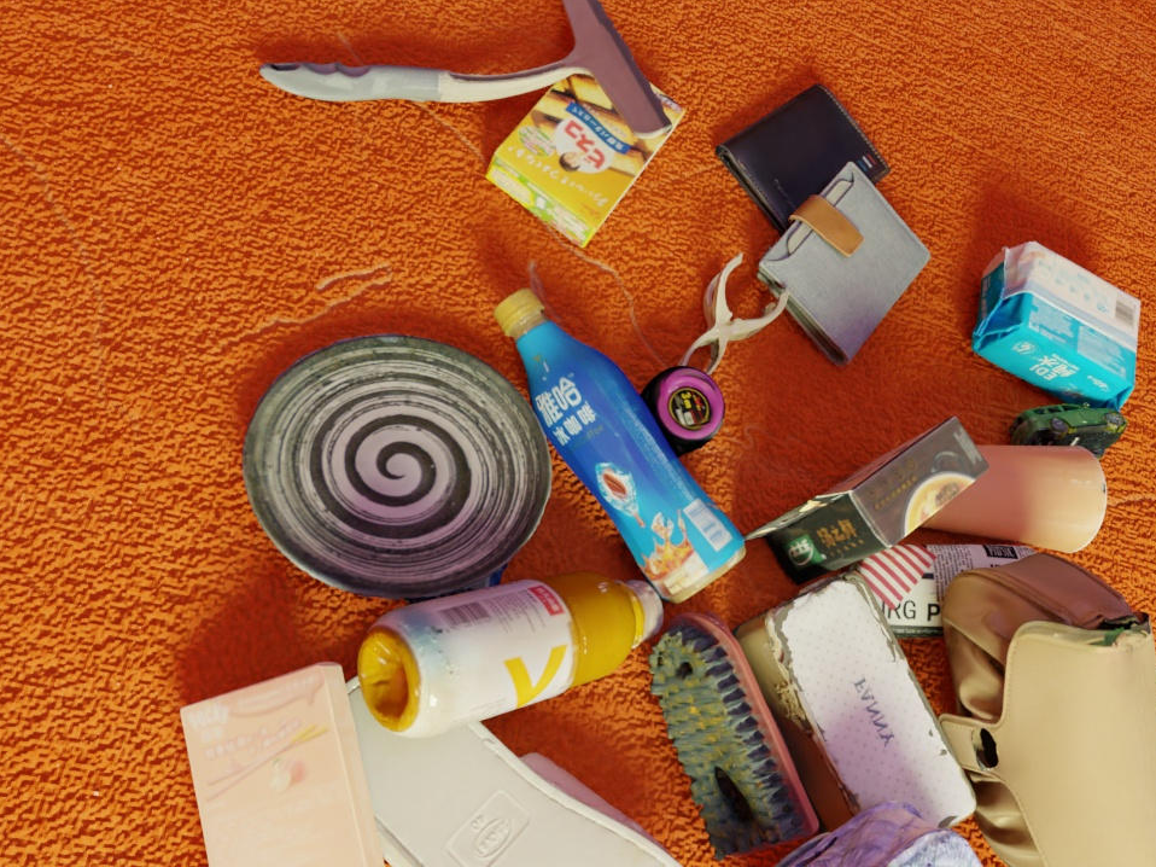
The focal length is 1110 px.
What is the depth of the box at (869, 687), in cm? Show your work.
Endpoints: (820, 581), (942, 826)
Real span ~ 17.2 cm
Span in the image = sqrt((942 - 820)**2 + (826 - 581)**2) = 274 px
Depth = focal length * real span / span in the image = 1110 * 17.2 / 274 = 69.7 cm
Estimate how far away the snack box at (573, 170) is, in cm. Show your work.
Endpoints: (653, 86), (547, 224)
Real span ~ 12.5 cm
Span in the image = sqrt((653 - 547)**2 + (224 - 86)**2) = 174 px
Depth = focal length * real span / span in the image = 1110 * 12.5 / 174 = 79.7 cm
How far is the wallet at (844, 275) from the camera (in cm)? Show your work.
Endpoints: (897, 213), (792, 317)
Real span ~ 11.1 cm
Span in the image = sqrt((897 - 792)**2 + (317 - 213)**2) = 148 px
Depth = focal length * real span / span in the image = 1110 * 11.1 / 148 = 83.2 cm
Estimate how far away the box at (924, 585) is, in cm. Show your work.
Endpoints: (870, 555), (1029, 555)
Real span ~ 11.0 cm
Span in the image = 1029 - 870 = 159 px
Depth = focal length * real span / span in the image = 1110 * 11.0 / 159 = 76.8 cm
